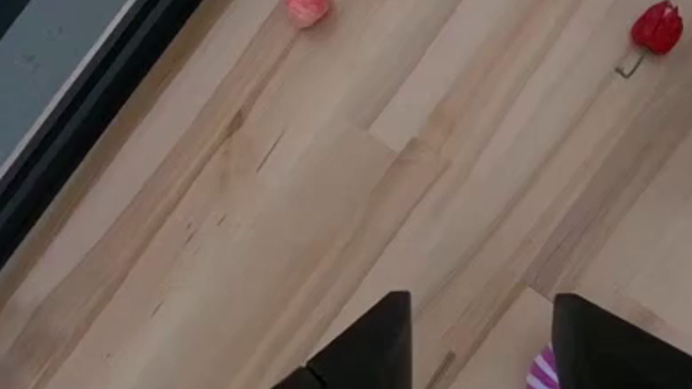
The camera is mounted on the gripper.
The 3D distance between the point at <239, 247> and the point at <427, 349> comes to 120 mm.
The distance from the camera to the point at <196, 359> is 330 mm.
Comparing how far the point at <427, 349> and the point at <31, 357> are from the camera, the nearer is the point at <427, 349>.
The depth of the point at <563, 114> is 301 mm.
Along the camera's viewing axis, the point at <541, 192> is 296 mm out.
